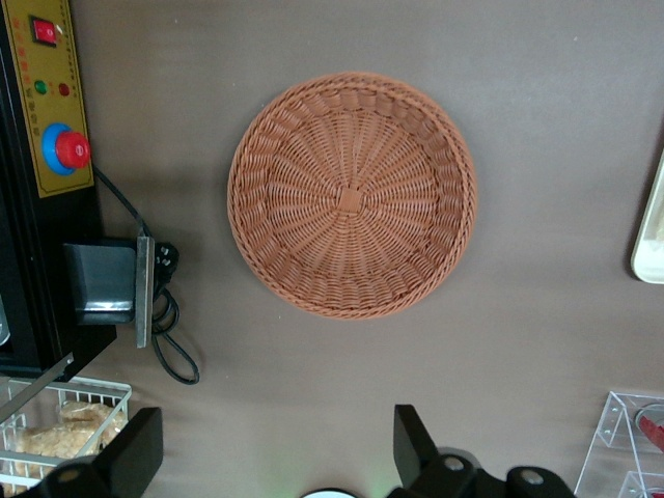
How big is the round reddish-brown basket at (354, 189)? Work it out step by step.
Real size: about 28.7 cm
Opposite edges: (228, 195), (475, 195)
Size in pixels = 475 - 228 = 247 px
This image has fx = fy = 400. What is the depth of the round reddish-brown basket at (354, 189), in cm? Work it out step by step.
Depth = focal length * real size / size in pixels = 400 * 28.7 / 247 = 46.5 cm
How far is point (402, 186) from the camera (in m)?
0.498
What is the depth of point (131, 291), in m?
0.525
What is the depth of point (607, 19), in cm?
44.7
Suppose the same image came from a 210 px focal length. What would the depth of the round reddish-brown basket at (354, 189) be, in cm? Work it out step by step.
Depth = focal length * real size / size in pixels = 210 * 28.7 / 247 = 24.4 cm
